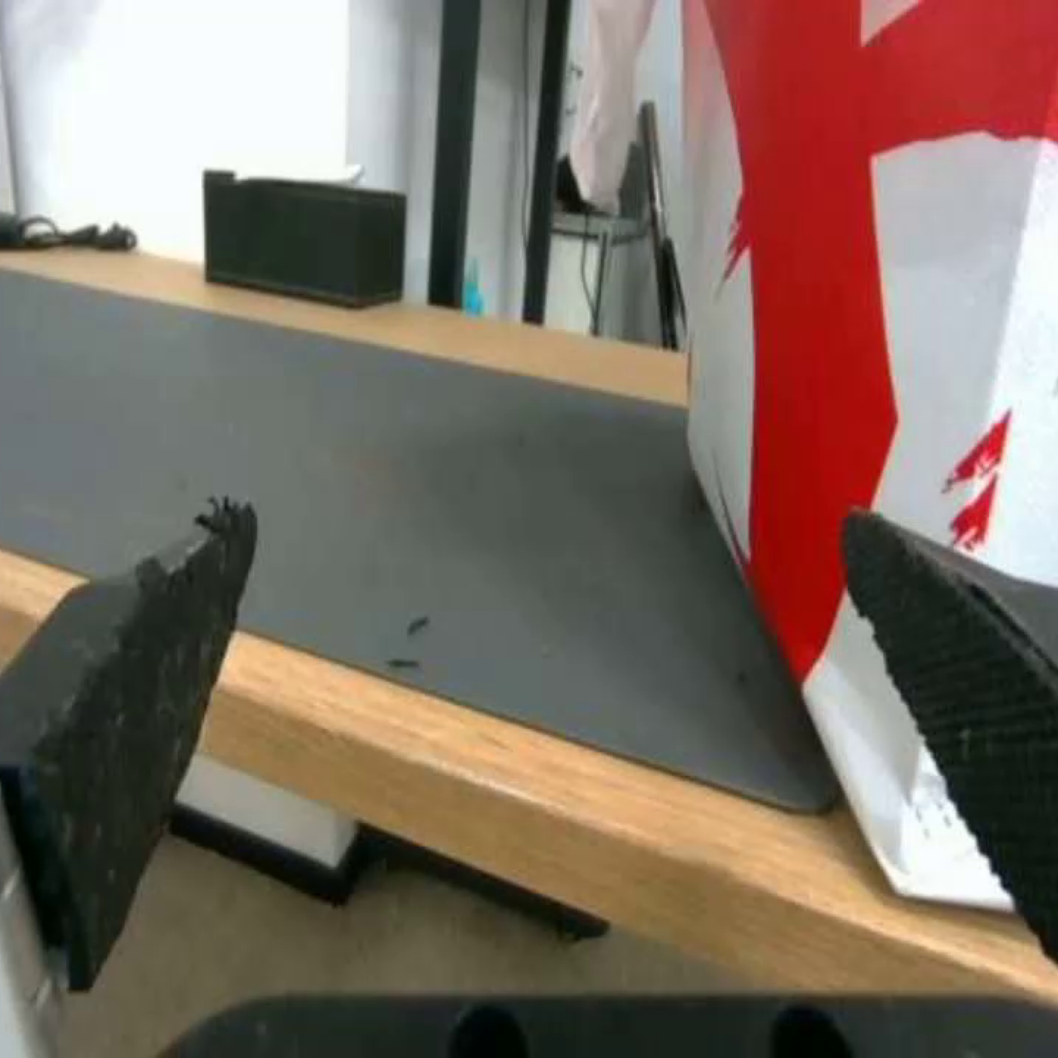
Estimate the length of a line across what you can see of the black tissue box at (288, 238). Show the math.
Actual span ~ 22.9 cm
Endpoints: (204, 229), (403, 252)
Span in the image = sqrt((403 - 204)**2 + (252 - 229)**2) = 200 px
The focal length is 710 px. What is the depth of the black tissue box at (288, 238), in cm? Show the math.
Distance from the camera = focal length * actual span / span in the image = 710 * 22.9 / 200 = 81.3 cm
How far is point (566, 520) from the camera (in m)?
0.35
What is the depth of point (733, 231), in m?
0.24
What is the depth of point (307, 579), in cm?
27.7
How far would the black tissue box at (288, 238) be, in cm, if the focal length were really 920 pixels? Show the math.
Distance from the camera = focal length * actual span / span in the image = 920 * 22.9 / 200 = 105.3 cm
